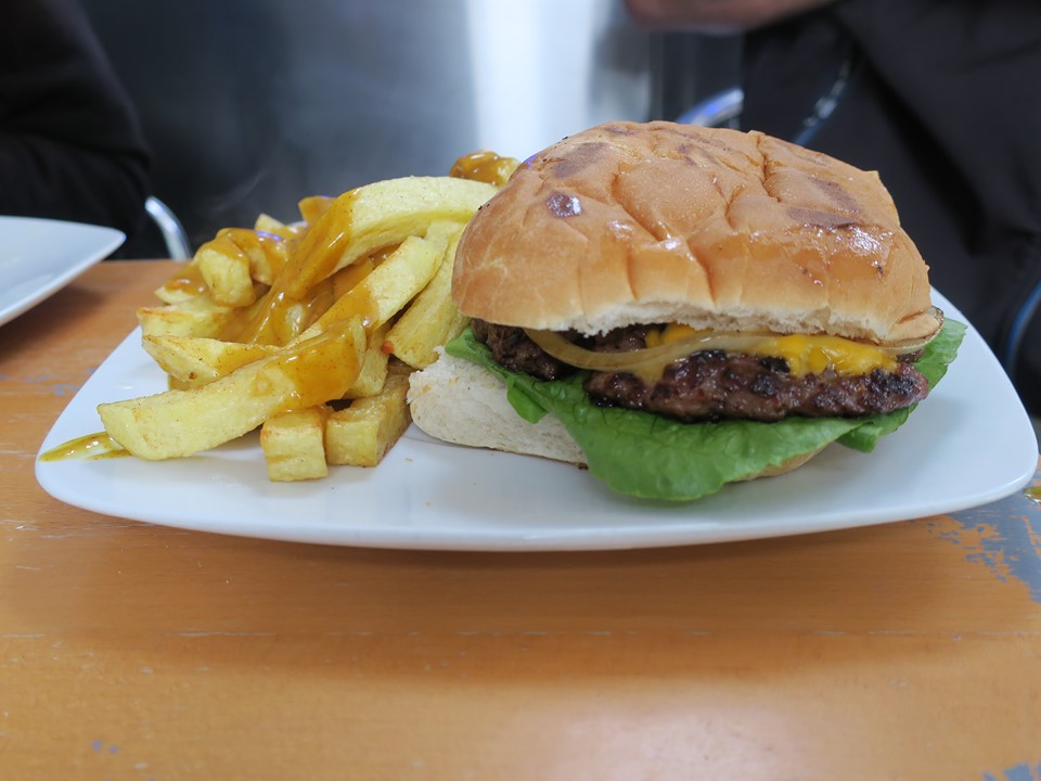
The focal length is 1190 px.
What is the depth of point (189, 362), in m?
0.292
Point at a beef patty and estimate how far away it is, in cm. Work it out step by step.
Position in the image: (714, 382)
Edges: (476, 336), (922, 398)
Span in the image = √((922 − 476)² + (398 − 336)²) = 450 px
True span ≈ 10.2 cm
Depth = focal length × true span ÷ span in the image = 1190 × 10.2 ÷ 450 = 27.0 cm
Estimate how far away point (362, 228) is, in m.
0.301
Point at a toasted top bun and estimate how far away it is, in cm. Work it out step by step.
Position in the image: (695, 239)
Edges: (470, 226), (921, 256)
Span in the image = √((921 − 470)² + (256 − 226)²) = 452 px
True span ≈ 10.2 cm
Depth = focal length × true span ÷ span in the image = 1190 × 10.2 ÷ 452 = 26.9 cm
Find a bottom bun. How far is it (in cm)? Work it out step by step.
Position in the image: (493, 417)
Edges: (409, 394), (799, 465)
Span in the image = √((799 − 409)² + (465 − 394)²) = 396 px
True span ≈ 9.7 cm
Depth = focal length × true span ÷ span in the image = 1190 × 9.7 ÷ 396 = 29.1 cm
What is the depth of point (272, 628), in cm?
25.2
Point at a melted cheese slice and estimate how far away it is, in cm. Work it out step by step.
Position in the image: (797, 351)
Edges: (647, 334), (897, 365)
Span in the image = √((897 − 647)² + (365 − 334)²) = 252 px
True span ≈ 5.7 cm
Depth = focal length × true span ÷ span in the image = 1190 × 5.7 ÷ 252 = 26.9 cm
